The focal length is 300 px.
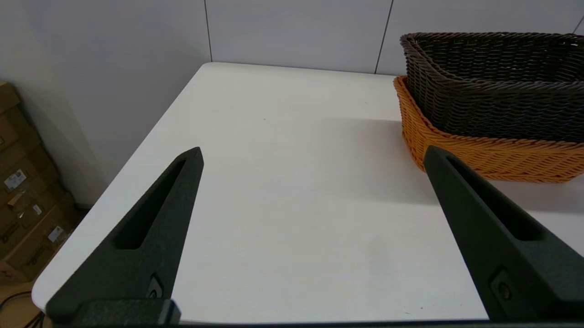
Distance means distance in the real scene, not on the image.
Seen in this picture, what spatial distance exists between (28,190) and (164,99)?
53.3 cm

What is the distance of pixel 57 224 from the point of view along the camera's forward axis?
39.51 inches

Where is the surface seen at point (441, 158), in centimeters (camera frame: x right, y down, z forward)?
(5.5, -0.4, 11.1)

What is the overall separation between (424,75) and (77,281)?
404mm

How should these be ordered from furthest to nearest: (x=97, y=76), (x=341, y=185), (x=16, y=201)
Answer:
1. (x=16, y=201)
2. (x=97, y=76)
3. (x=341, y=185)

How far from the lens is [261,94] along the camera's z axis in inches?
23.54

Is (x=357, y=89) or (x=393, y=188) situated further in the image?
(x=357, y=89)

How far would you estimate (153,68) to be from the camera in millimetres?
729

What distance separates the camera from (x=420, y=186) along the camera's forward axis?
42.1cm

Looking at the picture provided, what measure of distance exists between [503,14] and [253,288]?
75.4 cm

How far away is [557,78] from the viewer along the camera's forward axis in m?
0.491

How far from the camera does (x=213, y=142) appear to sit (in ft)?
1.515

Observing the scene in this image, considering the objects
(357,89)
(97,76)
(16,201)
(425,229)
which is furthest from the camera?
(16,201)

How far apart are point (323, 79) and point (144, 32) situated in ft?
1.400

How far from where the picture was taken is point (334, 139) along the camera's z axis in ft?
1.627

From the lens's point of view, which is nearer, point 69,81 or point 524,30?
point 524,30

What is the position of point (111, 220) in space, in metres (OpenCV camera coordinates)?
(-0.209, 0.059, 0.329)

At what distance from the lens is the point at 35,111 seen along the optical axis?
0.837 metres

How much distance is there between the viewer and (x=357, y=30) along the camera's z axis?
0.662m

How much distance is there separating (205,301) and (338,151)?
0.954 ft

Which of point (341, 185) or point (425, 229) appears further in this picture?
point (341, 185)

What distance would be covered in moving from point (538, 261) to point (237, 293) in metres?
0.260

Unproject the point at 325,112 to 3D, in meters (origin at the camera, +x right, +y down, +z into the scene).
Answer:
(0.054, -0.107, 0.562)
